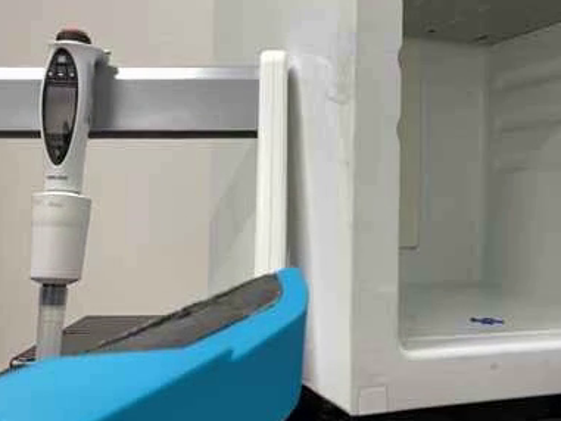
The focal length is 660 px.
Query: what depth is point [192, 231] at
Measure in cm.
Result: 107.4 cm
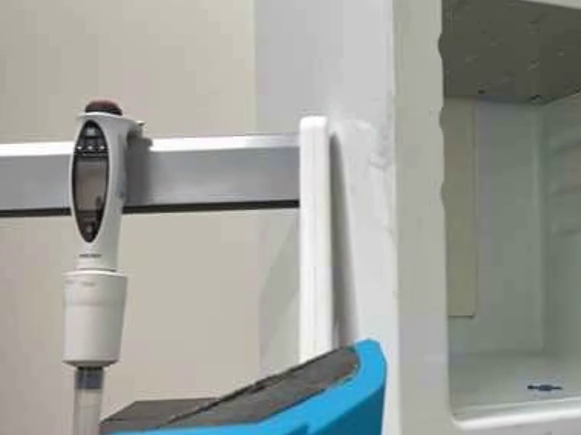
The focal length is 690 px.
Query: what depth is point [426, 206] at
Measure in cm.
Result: 37.6 cm
